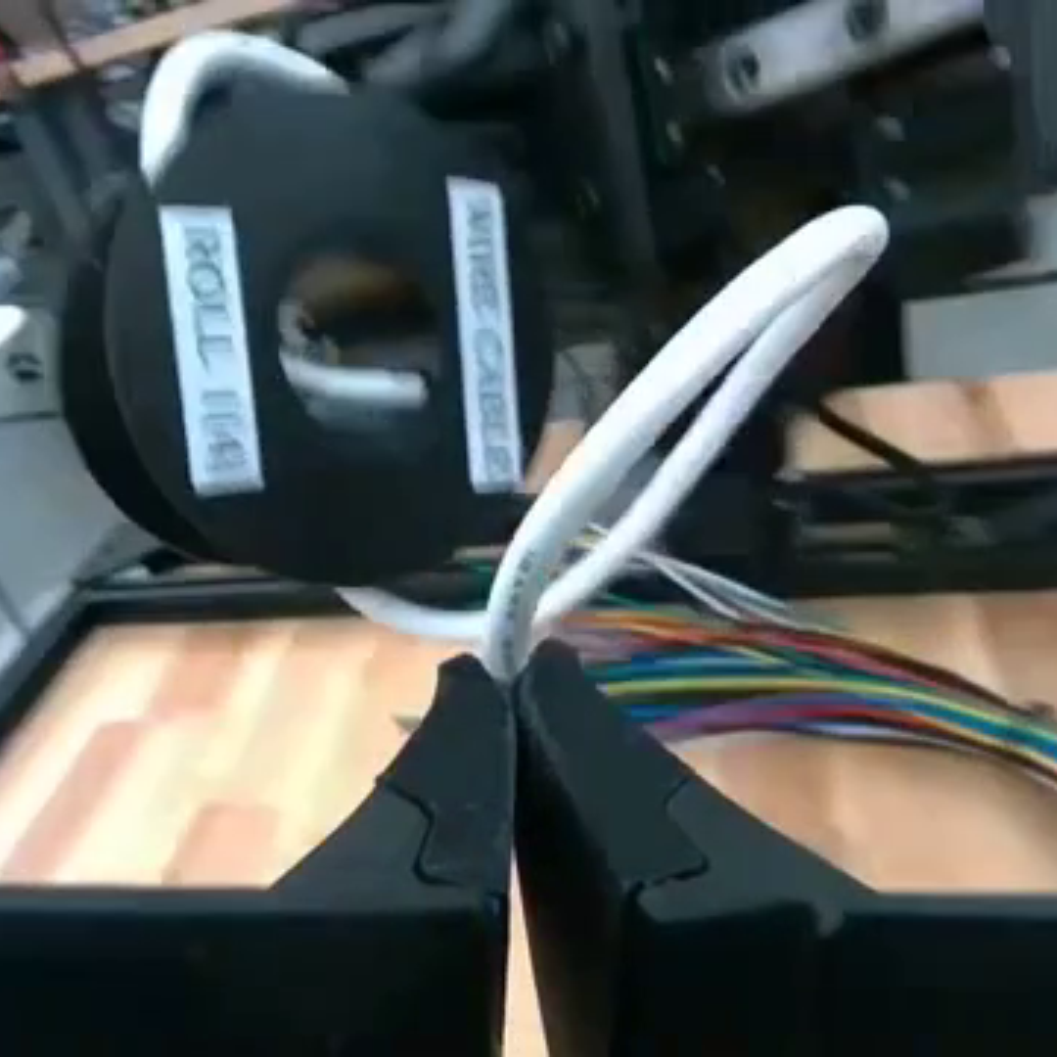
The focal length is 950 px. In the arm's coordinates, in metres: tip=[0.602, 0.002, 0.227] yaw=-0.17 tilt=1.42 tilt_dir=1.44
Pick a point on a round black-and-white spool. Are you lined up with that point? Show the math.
Round black-and-white spool: at (318, 336)
Going straight down, the gripper lands: below the picture
Offset right in the picture ≈ -0.017 m
Offset up in the picture ≈ 0.047 m
Picture right, in the arm's axes = (cos(yaw), sin(yaw)) = (cos(-0.17), sin(-0.17)) = (0.986, -0.169)
Picture up, in the arm's axes = (-sin(yaw), cos(yaw)) = (0.169, 0.986)
Move = offset right · picture right + offset up · picture up = -0.017 · (0.986, -0.169) + 0.047 · (0.169, 0.986) = (-0.009, 0.049) m
Target = tip + move = (0.602, 0.002) + (-0.009, 0.049) = (0.593, 0.051) m
Length of the move = √((-0.009)² + 0.049²) = 0.050 m
Lined up (within 0.02 m)? 0.050 ≥ 0.02, so no
